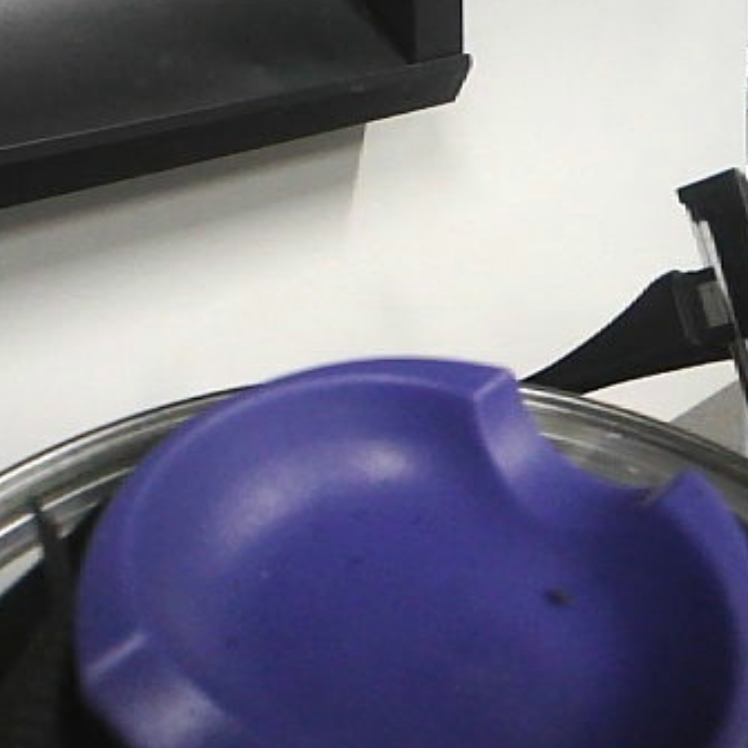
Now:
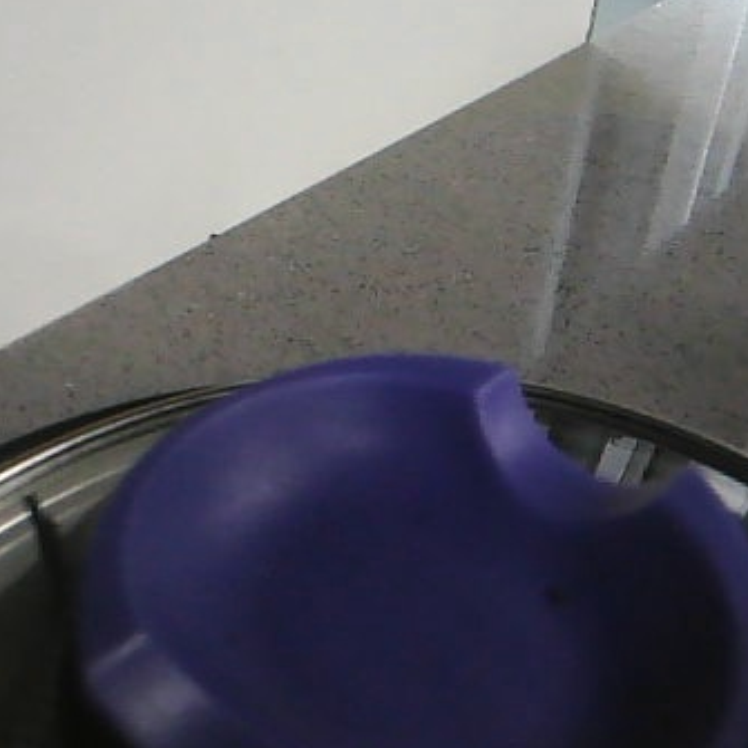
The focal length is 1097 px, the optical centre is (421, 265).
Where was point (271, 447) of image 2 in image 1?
moved
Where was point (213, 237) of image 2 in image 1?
hidden
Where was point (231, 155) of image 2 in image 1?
hidden
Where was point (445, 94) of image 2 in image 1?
hidden
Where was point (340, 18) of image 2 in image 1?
hidden
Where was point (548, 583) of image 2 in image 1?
moved
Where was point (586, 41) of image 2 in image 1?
hidden
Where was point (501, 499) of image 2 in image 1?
moved
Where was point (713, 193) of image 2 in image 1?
out of view
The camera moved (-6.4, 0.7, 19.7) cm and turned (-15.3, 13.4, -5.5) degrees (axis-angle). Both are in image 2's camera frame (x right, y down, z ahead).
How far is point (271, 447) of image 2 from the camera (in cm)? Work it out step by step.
Match in image 1: it moved, so can't triangulate
Depth by eye ~ 11.9 cm
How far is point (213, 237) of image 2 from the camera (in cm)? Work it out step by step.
Match in image 1: hidden, so can't triangulate
Depth by eye ~ 50.3 cm
